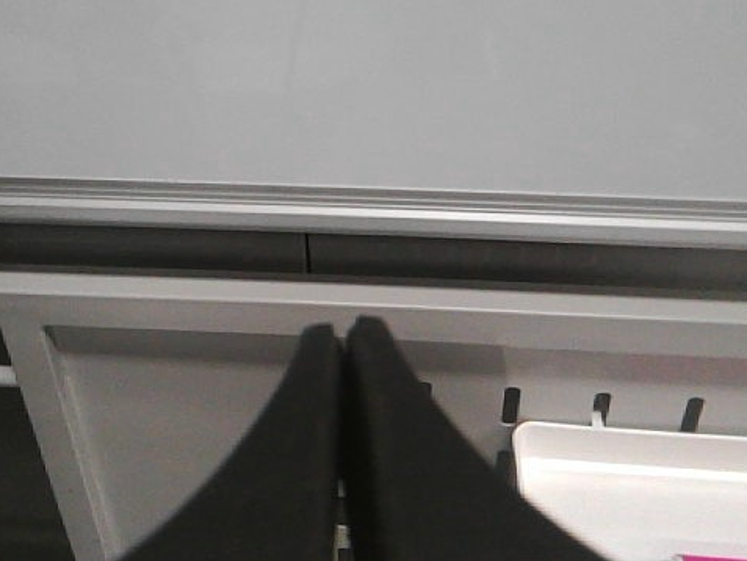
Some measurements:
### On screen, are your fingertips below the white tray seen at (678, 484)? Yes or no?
No

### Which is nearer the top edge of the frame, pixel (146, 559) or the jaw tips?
The jaw tips

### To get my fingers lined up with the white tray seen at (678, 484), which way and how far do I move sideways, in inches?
6.0 inches right

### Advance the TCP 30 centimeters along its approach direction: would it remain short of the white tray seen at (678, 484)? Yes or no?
No

